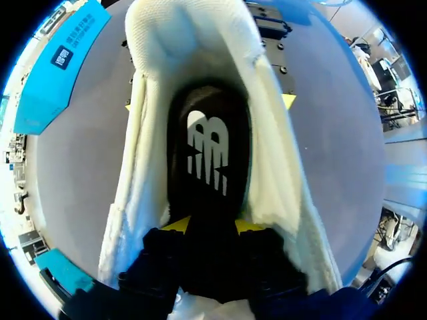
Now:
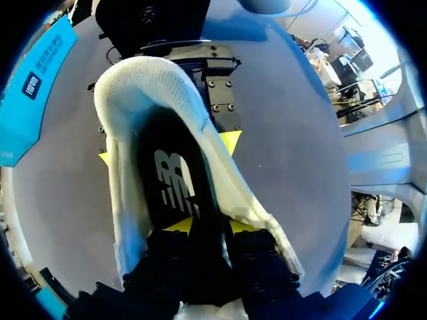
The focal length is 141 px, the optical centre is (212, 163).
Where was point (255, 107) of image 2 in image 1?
[304, 84]
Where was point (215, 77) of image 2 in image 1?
[266, 38]
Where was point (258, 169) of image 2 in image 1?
[304, 150]
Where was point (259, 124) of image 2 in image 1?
[307, 102]
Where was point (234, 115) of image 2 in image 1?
[287, 78]
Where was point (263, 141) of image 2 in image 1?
[311, 120]
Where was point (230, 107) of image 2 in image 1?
[283, 68]
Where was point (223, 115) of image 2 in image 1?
[278, 73]
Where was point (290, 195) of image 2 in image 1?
[331, 186]
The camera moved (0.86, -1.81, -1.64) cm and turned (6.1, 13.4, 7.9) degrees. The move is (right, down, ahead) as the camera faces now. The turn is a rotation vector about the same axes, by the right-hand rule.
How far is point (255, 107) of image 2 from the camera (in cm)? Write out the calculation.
In image 1: (304, 84)
Lens distortion: too large to triangulate
Depth by eye ≈ 17.5 cm
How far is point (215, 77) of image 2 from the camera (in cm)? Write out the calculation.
In image 1: (266, 38)
Lens distortion: too large to triangulate
Depth by eye ≈ 9.7 cm
